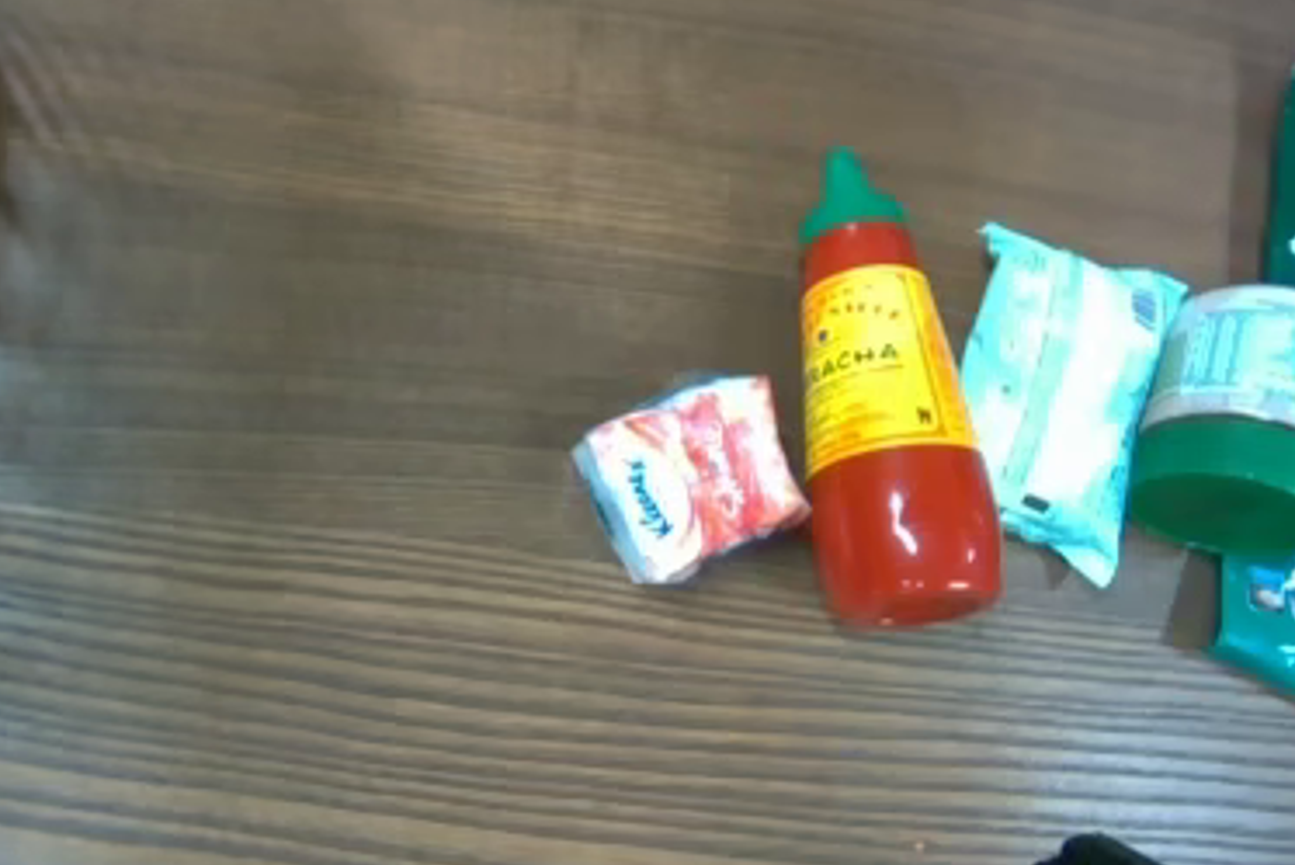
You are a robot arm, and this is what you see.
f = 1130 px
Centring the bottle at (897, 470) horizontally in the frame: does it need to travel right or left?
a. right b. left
b
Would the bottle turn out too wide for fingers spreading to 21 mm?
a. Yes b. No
a
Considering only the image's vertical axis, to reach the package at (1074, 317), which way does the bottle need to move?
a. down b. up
b
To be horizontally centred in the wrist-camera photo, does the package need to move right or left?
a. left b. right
a
